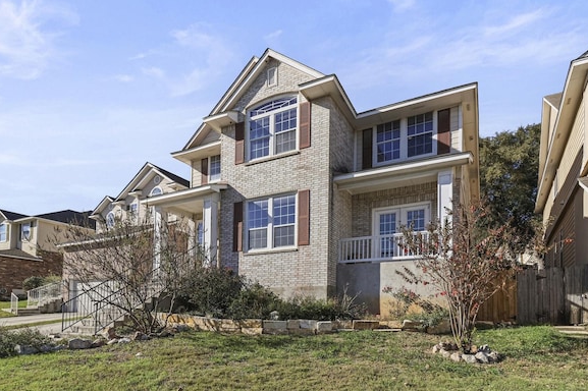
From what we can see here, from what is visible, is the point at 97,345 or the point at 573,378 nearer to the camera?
the point at 573,378

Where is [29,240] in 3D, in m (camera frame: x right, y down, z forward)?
(-19.28, 3.30, 35.48)

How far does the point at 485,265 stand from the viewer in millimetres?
8482

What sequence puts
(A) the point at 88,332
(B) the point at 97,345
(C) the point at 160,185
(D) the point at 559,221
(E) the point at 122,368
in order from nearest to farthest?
(E) the point at 122,368 → (B) the point at 97,345 → (A) the point at 88,332 → (D) the point at 559,221 → (C) the point at 160,185

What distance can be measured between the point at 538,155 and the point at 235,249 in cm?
2117

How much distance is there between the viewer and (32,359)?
31.0 feet

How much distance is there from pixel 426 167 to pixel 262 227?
5750 mm

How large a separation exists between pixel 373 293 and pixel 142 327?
6.75 metres

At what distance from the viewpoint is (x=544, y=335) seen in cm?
968

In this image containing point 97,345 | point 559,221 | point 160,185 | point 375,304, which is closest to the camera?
point 97,345

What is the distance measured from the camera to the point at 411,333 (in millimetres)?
10895

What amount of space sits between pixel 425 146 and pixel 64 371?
1211 centimetres

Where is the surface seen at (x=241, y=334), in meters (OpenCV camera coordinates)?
(-1.19, 3.13, 10.99)

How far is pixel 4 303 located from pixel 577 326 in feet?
93.0

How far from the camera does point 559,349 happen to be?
8.62m

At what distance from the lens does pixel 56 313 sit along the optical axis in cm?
2281

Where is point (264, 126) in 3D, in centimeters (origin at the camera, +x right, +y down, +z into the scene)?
(-104, -242, 1727)

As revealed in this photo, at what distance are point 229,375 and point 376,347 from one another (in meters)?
3.11

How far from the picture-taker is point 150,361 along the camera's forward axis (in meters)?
8.48

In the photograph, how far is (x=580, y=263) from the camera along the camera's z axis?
13.7 m

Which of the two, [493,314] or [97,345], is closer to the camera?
[97,345]

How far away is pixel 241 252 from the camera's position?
1678cm

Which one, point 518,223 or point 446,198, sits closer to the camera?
point 446,198
